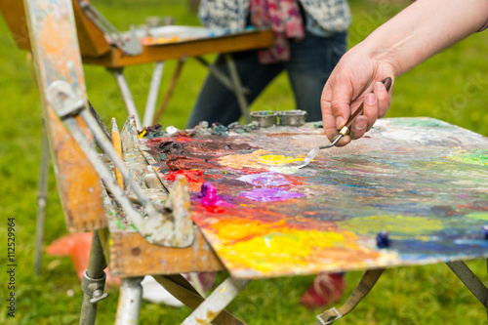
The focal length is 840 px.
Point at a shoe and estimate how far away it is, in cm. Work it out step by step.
Pixel: (324, 291)
Edges: (302, 304), (343, 278)
Size in pixels = √((343 − 302)² + (304 − 278)²) = 49 px
Physical size ≈ 17.0 cm
Distance from the camera = focal length × physical size / size in pixels = 840 × 17.0 / 49 = 291.4 cm
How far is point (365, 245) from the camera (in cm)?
153.3
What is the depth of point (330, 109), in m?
1.998
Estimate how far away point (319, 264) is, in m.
1.489
